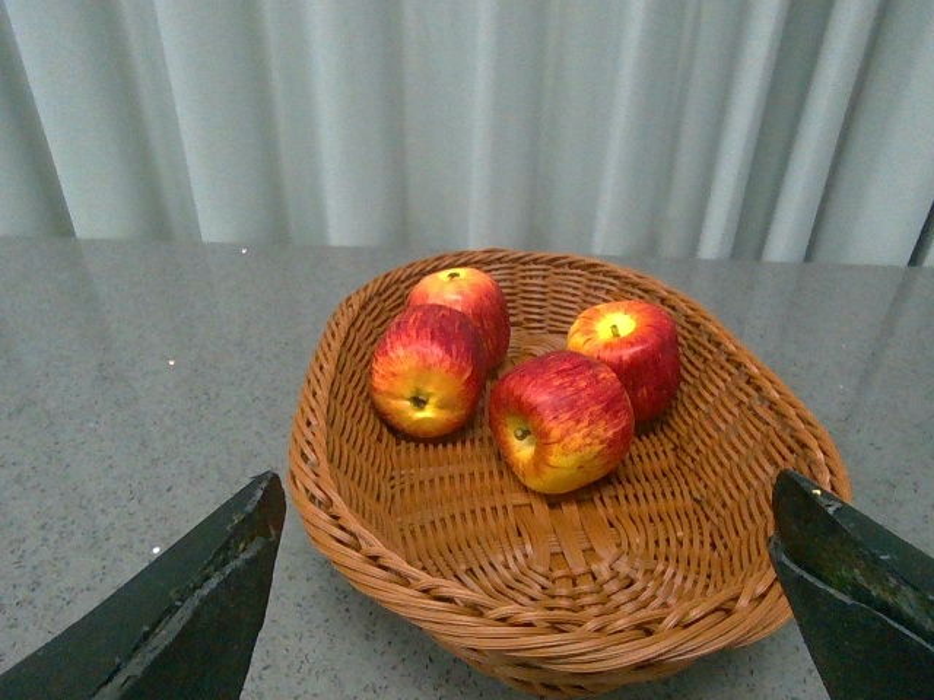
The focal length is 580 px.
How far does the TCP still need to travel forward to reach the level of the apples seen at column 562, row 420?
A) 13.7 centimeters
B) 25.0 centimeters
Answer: A
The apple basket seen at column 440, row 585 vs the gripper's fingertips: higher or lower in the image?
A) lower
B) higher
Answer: A
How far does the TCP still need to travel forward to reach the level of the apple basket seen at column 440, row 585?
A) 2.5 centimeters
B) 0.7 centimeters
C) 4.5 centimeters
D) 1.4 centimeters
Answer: C
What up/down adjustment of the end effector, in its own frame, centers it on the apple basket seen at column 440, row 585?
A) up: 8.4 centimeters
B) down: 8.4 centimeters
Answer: B
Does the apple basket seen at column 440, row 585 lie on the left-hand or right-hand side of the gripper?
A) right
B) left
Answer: B
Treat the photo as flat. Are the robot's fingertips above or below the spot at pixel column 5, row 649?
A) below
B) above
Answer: B
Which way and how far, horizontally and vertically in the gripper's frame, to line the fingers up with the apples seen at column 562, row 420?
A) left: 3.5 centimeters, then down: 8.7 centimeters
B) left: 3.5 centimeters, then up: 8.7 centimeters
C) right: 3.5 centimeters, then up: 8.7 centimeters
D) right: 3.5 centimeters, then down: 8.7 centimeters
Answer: D
